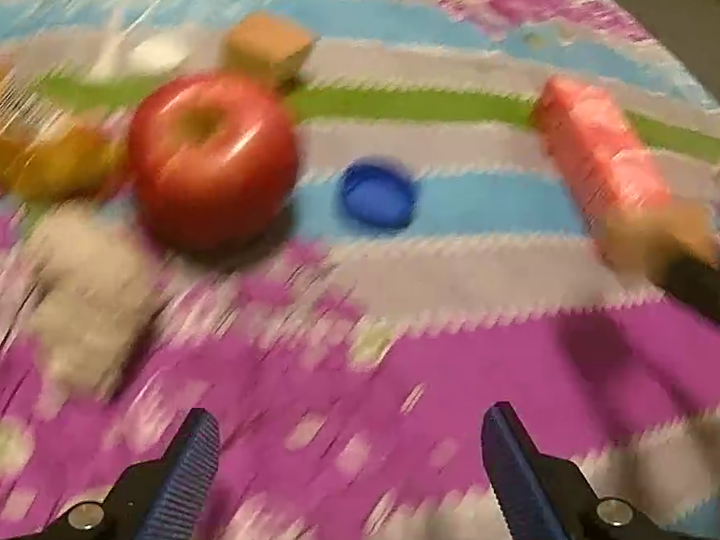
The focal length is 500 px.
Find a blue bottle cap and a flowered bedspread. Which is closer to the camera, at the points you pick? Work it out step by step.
Blue bottle cap: at (378, 194), depth ~ 23.9 cm
Flowered bedspread: at (429, 376), depth ~ 19.5 cm
Depths: 19.5 < 23.9
Closer to the camera: flowered bedspread
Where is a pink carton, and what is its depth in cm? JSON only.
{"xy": [599, 157], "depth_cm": 26.3}
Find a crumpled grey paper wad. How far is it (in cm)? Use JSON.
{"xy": [89, 303], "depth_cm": 14.6}
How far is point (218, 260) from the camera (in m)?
0.207
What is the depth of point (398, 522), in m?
0.156
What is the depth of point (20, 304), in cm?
17.0
